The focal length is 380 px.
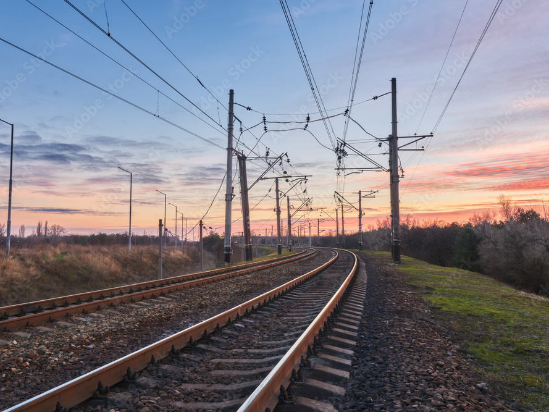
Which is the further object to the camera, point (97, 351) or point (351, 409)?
point (97, 351)

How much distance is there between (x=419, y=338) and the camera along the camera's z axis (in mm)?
6897

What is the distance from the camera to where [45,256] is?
2070cm

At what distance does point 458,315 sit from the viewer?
9659 millimetres

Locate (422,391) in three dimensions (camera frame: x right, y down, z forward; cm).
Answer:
(172, 216, 447)

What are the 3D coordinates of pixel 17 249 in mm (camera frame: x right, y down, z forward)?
(-16148, 2727, 23462)

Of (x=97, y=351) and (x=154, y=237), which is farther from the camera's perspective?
(x=154, y=237)

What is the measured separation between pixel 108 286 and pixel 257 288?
11262mm

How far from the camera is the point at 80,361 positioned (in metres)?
5.67

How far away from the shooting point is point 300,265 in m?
26.4

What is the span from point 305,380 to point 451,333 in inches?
177

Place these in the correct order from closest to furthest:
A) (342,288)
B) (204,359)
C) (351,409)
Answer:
1. (351,409)
2. (204,359)
3. (342,288)

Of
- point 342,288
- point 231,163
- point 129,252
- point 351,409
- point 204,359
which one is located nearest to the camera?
point 351,409

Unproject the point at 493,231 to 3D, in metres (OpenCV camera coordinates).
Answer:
(25.76, 3.07, 45.58)

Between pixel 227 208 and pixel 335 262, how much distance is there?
9.45 m

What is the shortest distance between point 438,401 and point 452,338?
3.58 metres

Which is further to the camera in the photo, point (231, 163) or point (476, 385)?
point (231, 163)

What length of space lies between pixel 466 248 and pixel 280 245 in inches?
937

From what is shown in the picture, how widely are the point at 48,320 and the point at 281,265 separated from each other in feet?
59.7

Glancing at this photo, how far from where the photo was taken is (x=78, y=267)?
21.2 meters

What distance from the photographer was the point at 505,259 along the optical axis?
39.3 metres

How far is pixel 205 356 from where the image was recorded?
19.4ft

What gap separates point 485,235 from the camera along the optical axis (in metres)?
45.9
